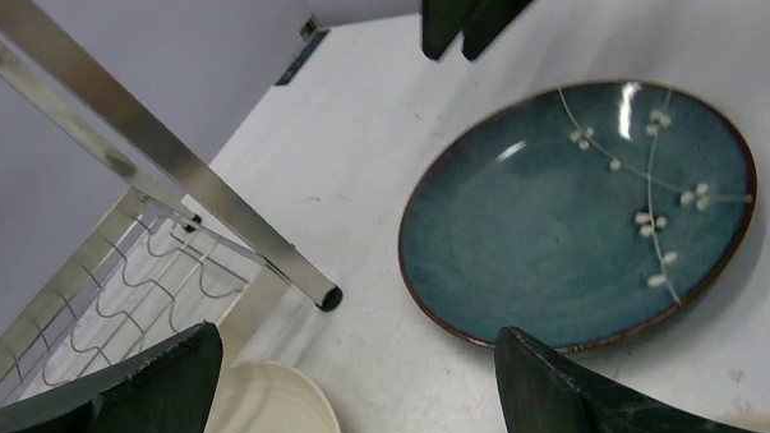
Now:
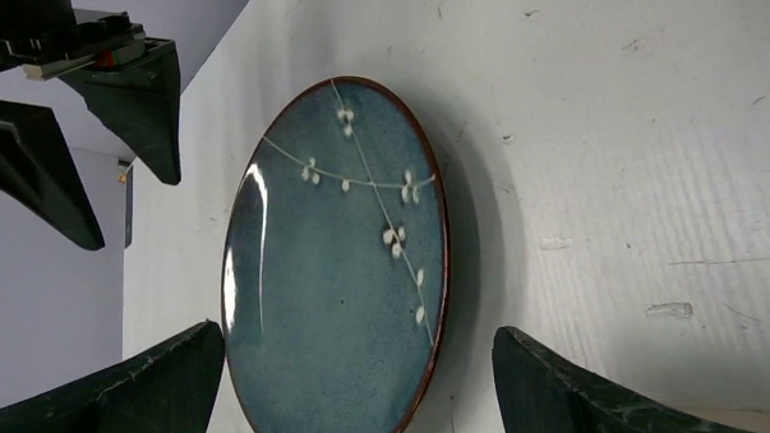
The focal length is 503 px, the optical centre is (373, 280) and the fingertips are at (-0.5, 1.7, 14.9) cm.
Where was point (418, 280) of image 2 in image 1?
[666, 258]
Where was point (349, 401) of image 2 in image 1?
[525, 308]
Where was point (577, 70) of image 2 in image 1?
out of view
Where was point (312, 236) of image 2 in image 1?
[550, 181]
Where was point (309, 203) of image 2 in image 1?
[563, 158]
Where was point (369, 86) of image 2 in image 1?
[713, 112]
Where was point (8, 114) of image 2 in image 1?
out of view
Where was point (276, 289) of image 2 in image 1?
[481, 198]
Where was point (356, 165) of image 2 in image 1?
[639, 156]
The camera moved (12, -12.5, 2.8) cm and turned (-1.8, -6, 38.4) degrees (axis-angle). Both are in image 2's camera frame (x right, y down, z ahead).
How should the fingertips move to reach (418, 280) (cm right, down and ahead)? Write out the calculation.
Same point in image 1: (666, 258)
Lens distortion: small
Corrected for the turn = (666, 258) rotated by (1.8, 6, -38.4) degrees = (650, 33)
Shift in y = 33 - 280 = -247 px
Pixels from centre = 33 - 280 = -247 px
Depth = (focal length * move down - pixels from centre * move ahead) / shift = (503 * (-12.5) - (-247) * 2.8) / (-247) = (-6287.5 - (-691.6)) / (-247) = -5595.9 / (-247) = 22.7 cm
Right of the camera = (x - centre x) * depth / focal length = (418 - 373) * 22.7 / 503 = 2.0 cm
Down from the camera = (y - centre y) * depth / focal length = (280 - 280) * 22.7 / 503 = 0.0 cm
Offset = (right, down, depth) - fingertips = (2.0, 0.0, 22.7) - (-0.5, 1.7, 14.9) = (2.5, -1.7, 7.8) cm
Would the fingertips close on that exact spot? no
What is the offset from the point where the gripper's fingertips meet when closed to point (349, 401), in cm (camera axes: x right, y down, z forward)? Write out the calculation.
Same point in image 1: (525, 308)
Lens distortion: small
Corrected for the turn = (525, 308) rotated by (1.8, 6, -38.4) degrees = (560, 172)
Shift in y = 172 - 401 = -229 px
Pixels from centre = 172 - 280 = -108 px
Depth = (focal length * move down - pixels from centre * move ahead) / shift = (503 * (-12.5) - (-108) * 2.8) / (-229) = (-6287.5 - (-302.4)) / (-229) = -5985.1 / (-229) = 26.1 cm
Right of the camera = (x - centre x) * depth / focal length = (349 - 373) * 26.1 / 503 = -1.2 cm
Down from the camera = (y - centre y) * depth / focal length = (401 - 280) * 26.1 / 503 = 6.3 cm
Offset = (right, down, depth) - fingertips = (-1.2, 6.3, 26.1) - (-0.5, 1.7, 14.9) = (-0.7, 4.6, 11.2) cm
Would the fingertips close on that exact spot? no
